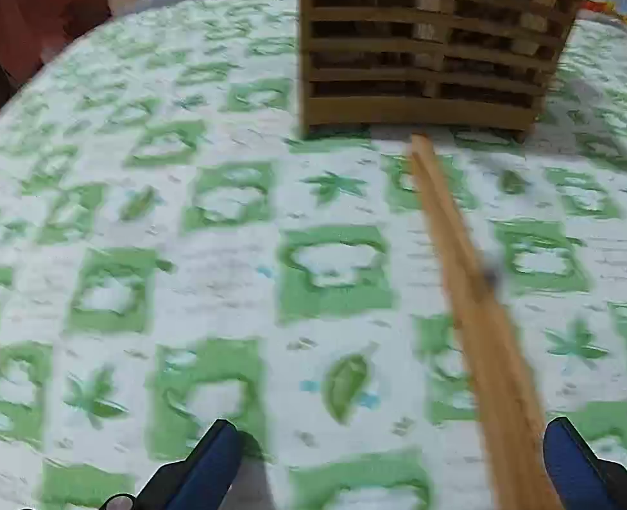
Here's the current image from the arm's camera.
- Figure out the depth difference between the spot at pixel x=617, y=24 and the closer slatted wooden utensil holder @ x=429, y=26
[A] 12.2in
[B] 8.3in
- A
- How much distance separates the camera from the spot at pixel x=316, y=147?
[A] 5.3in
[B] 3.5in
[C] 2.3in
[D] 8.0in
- D
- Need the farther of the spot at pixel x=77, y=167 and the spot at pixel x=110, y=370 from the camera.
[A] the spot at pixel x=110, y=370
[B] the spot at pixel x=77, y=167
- B
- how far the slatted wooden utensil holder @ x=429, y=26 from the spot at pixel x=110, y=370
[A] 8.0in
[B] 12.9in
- A
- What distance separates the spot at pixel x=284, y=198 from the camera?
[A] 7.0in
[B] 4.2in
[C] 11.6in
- A
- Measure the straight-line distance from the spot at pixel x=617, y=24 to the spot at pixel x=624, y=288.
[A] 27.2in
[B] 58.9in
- A
